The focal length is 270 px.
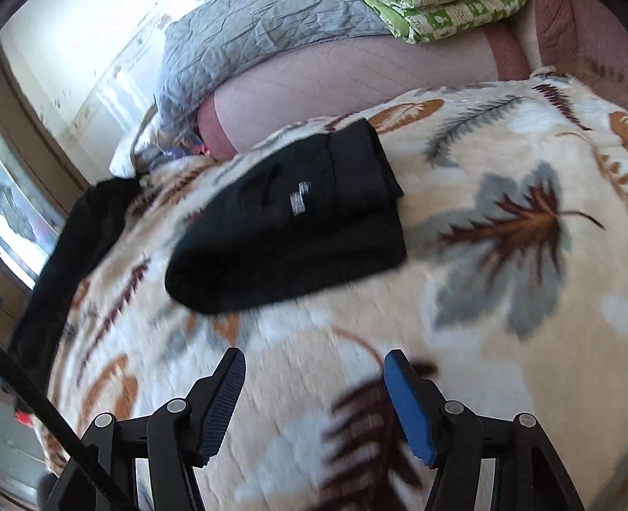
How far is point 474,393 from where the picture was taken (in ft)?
0.31

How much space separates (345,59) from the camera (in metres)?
0.42

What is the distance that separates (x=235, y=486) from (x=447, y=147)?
330 mm

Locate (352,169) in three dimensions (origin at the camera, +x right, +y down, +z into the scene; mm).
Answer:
(29, -66, 198)

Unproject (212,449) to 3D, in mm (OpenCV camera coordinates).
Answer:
(-32, 59, 63)

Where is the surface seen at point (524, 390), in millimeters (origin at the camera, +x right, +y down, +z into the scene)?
(97, 58, 82)

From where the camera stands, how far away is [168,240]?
1.235ft

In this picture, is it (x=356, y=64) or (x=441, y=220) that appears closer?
(x=441, y=220)

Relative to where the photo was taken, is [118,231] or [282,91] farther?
[118,231]

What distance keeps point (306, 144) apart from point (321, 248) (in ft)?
0.41

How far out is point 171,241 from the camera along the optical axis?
368mm

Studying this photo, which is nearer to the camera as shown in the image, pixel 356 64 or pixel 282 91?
pixel 356 64

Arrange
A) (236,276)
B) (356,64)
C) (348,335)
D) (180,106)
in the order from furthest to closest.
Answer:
(180,106)
(356,64)
(236,276)
(348,335)

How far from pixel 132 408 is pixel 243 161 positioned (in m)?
0.43

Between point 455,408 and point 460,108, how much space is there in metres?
0.38

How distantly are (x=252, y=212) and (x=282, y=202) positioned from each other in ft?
0.09

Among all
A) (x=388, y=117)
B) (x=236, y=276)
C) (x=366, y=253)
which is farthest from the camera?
(x=388, y=117)

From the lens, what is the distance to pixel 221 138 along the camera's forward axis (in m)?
0.58

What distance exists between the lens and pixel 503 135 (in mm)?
211

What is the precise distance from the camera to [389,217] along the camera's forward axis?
177 millimetres

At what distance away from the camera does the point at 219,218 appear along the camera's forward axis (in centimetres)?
22.0

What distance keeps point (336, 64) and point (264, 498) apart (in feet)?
2.02

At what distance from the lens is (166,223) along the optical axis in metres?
0.45
